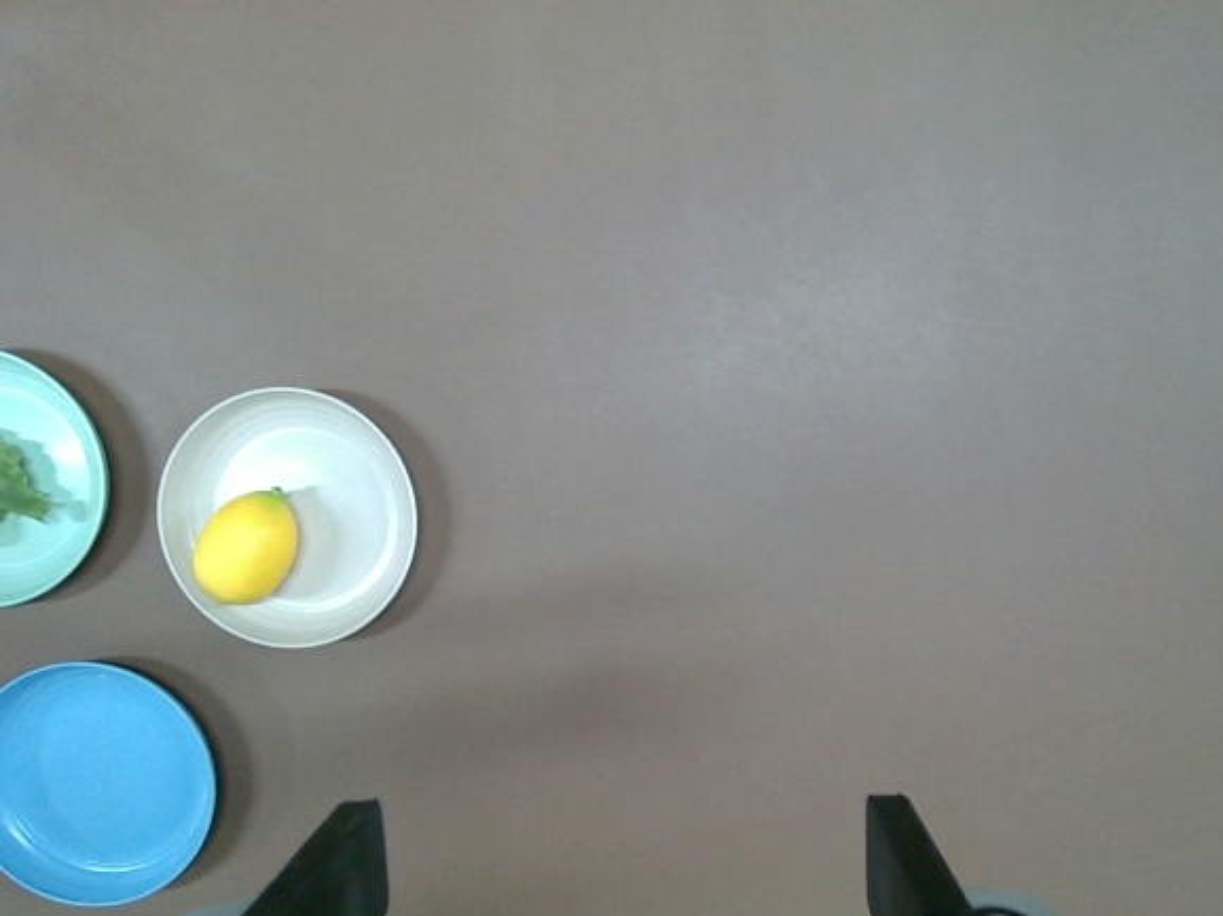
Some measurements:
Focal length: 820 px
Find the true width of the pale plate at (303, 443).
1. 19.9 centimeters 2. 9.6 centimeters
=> 1
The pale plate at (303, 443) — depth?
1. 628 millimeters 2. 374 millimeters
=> 1
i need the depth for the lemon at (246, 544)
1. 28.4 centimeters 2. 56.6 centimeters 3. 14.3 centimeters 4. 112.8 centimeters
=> 2
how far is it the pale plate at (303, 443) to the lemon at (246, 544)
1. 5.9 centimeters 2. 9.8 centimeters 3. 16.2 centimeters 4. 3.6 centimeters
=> 2
